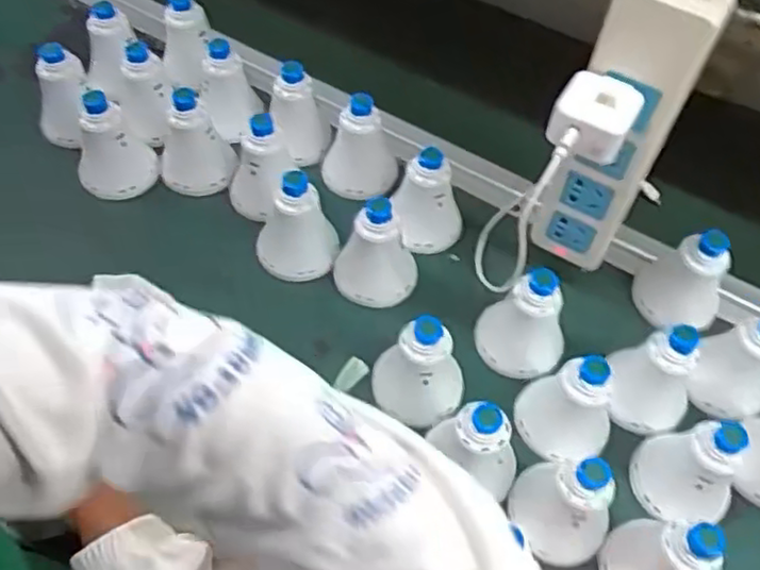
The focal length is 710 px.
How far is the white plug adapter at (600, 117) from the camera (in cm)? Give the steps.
Endpoints: (613, 77), (575, 154)
Physical span ≈ 4.9 cm
Span in the image = √((613 - 575)² + (154 - 77)²) = 86 px
Distance = focal length × physical span / span in the image = 710 × 4.9 / 86 = 40.5 cm
